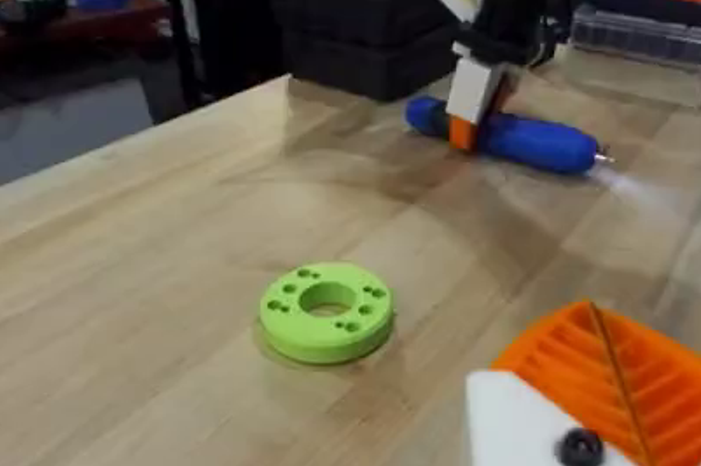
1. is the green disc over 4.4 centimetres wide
Yes
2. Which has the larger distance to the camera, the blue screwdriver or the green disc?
The blue screwdriver
